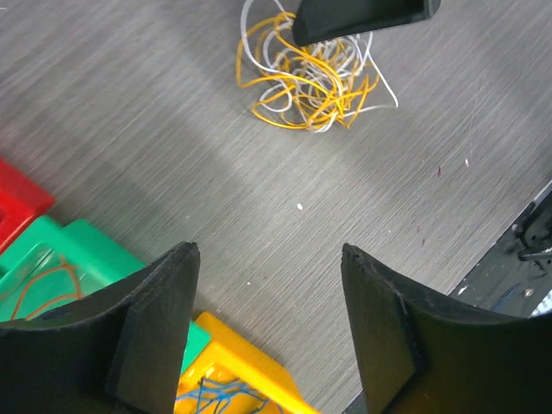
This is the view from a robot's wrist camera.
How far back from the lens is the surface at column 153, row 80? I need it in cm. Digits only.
25.4

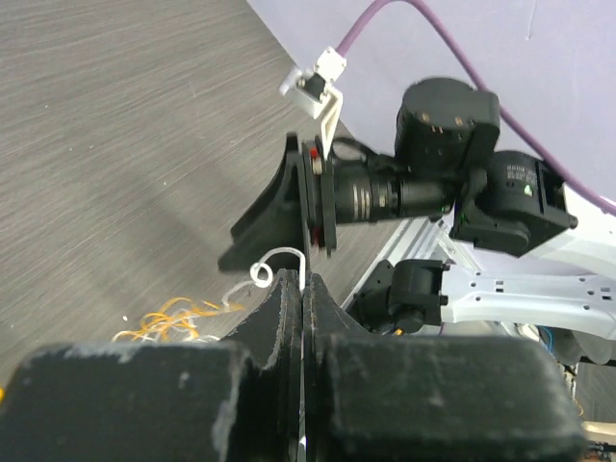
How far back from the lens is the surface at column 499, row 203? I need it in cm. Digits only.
29.3

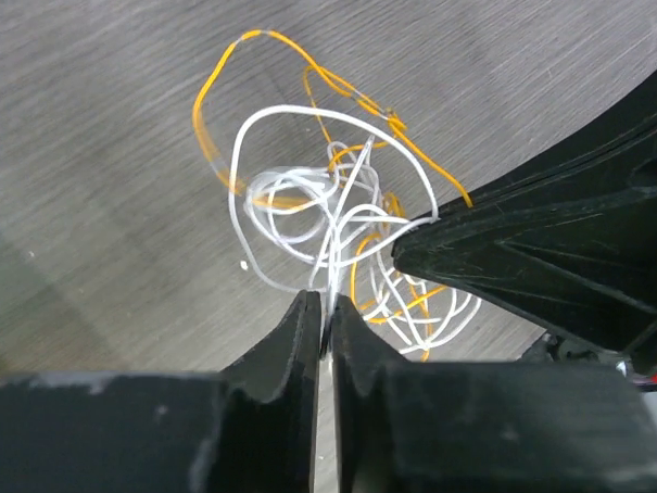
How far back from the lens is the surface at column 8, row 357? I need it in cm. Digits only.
19.1

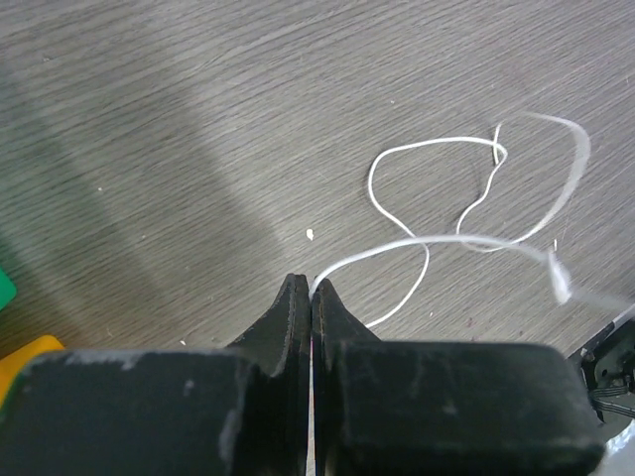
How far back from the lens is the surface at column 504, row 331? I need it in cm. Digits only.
26.6

